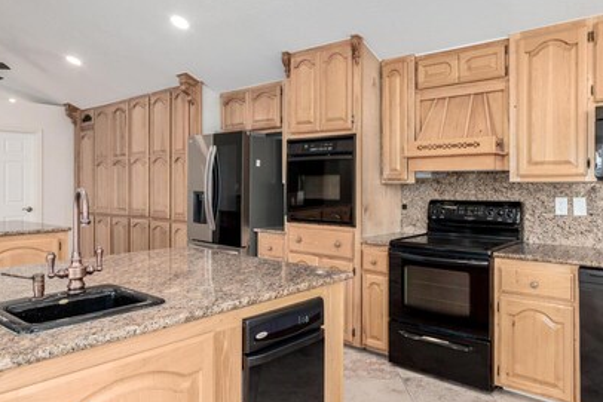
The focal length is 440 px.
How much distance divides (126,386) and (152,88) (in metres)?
4.42

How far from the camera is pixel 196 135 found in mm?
4445

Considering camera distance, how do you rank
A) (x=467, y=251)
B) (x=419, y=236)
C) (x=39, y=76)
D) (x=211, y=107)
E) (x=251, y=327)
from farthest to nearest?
1. (x=39, y=76)
2. (x=211, y=107)
3. (x=419, y=236)
4. (x=467, y=251)
5. (x=251, y=327)

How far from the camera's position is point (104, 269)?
197cm

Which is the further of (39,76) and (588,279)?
(39,76)

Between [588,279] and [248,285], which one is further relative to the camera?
[588,279]

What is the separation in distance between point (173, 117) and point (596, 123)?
13.3 ft

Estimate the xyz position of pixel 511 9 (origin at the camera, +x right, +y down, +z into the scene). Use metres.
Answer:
(1.27, -1.16, 2.48)

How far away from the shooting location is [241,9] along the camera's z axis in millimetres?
3248

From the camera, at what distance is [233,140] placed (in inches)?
155

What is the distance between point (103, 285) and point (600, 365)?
2406mm

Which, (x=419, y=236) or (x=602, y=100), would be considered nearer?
(x=602, y=100)

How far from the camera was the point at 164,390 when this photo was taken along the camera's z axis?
1303 mm

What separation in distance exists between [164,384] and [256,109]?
3306mm

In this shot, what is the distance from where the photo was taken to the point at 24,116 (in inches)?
243

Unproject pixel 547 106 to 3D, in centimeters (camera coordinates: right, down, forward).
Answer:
(152, -59, 252)

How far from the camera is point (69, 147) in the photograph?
6557 millimetres

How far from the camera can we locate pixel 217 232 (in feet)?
13.6

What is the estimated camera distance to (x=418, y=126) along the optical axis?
3.18 metres

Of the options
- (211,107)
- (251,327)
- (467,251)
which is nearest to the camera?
(251,327)

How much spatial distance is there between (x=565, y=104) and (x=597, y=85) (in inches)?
7.7

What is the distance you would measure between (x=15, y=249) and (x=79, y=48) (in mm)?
2319

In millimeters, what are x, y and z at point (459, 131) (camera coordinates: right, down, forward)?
(1125, -495, 2970)
